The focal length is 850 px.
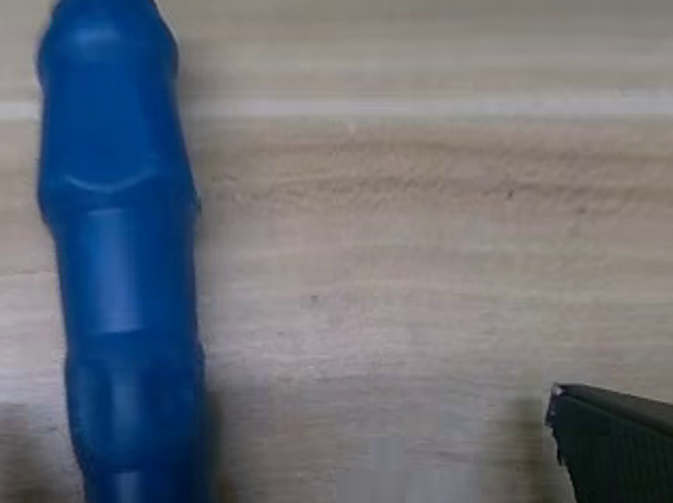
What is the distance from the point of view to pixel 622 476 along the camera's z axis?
0.297ft

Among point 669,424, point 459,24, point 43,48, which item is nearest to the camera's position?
point 669,424

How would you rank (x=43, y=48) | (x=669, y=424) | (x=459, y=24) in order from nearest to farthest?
(x=669, y=424) → (x=43, y=48) → (x=459, y=24)

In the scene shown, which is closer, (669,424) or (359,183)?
(669,424)

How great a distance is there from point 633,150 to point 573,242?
1.7 cm

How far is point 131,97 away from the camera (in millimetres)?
109

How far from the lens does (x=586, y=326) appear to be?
0.123m

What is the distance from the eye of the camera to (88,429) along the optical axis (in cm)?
9.9

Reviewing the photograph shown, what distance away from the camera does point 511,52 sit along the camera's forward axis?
136 millimetres

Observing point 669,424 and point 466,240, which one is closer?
point 669,424

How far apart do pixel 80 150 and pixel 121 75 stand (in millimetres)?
12

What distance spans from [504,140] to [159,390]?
0.064 metres

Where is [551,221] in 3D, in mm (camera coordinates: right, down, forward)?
(30, -4, 128)

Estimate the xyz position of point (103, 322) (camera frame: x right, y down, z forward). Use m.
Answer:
(-0.029, 0.009, 0.101)

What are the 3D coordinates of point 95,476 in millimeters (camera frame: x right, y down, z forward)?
(-29, 28, 98)

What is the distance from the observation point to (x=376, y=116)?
130mm

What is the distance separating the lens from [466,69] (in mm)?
134

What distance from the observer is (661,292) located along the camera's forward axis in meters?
0.126

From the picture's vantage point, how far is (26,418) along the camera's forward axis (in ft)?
0.362

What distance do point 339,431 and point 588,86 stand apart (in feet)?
0.210

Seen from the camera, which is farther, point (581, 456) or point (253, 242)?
point (253, 242)

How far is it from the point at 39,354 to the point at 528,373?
6.8 cm

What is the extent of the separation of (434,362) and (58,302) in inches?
2.10
